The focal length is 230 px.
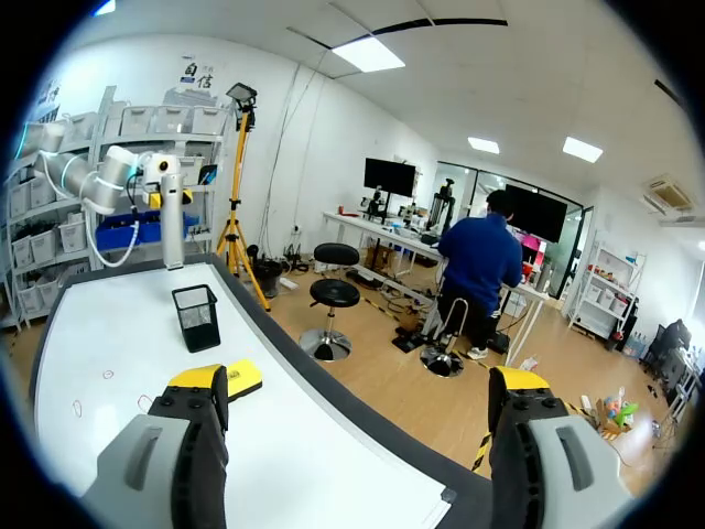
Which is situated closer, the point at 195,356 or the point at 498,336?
the point at 195,356

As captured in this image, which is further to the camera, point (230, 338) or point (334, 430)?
point (230, 338)

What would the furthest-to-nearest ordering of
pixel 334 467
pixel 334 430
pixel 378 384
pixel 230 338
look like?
pixel 378 384
pixel 230 338
pixel 334 430
pixel 334 467

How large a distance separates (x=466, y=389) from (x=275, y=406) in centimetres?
153.3

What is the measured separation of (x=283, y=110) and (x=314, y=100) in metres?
0.503

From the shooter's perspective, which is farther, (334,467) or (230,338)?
(230,338)

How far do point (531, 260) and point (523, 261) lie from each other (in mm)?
67

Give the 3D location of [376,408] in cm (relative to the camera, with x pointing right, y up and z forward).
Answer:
(10.2, -79.2, 116.1)

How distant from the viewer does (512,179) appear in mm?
4361

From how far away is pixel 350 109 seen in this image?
9.498ft

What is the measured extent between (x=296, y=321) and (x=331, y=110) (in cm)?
276.9

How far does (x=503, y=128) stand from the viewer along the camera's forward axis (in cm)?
260.0

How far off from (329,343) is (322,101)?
294.5cm

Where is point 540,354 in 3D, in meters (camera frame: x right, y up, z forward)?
(2.016, -0.935, 1.860)

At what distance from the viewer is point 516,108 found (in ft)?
6.138

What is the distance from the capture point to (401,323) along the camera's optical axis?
2030 millimetres

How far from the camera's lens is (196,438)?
4.1cm

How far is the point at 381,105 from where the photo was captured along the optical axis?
3.219 metres

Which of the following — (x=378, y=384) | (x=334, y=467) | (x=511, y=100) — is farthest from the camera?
(x=511, y=100)

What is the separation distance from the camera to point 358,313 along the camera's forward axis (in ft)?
7.063

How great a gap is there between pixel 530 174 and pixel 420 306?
4.565m

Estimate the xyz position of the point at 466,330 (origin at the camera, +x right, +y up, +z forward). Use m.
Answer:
(0.698, -0.388, 1.350)

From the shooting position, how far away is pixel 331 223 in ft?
10.697
